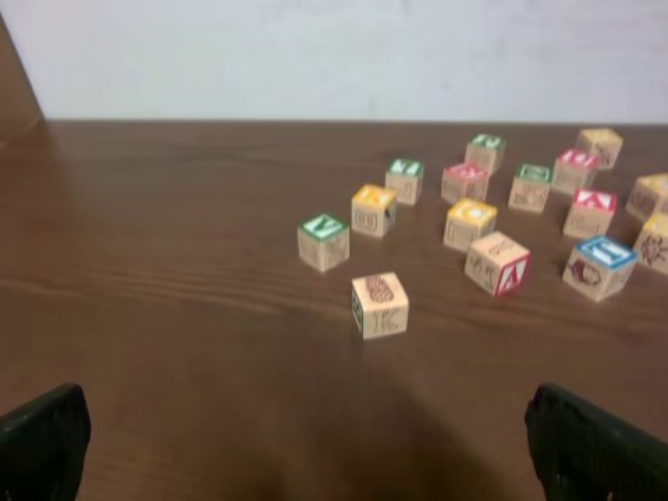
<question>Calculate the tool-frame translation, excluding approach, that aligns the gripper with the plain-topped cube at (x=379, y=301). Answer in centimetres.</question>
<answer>Right: 4.8cm; down: 8.2cm</answer>
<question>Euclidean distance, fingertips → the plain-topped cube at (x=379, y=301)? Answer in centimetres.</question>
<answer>About 19.8cm</answer>
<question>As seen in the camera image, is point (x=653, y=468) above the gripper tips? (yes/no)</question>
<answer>No</answer>
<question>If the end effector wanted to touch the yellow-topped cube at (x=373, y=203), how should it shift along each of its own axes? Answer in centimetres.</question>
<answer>Right: 5.8cm; down: 5.8cm; forward: 28.4cm</answer>
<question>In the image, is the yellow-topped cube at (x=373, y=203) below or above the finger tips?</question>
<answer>Above</answer>
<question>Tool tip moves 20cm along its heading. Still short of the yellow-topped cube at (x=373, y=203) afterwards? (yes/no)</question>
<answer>Yes</answer>
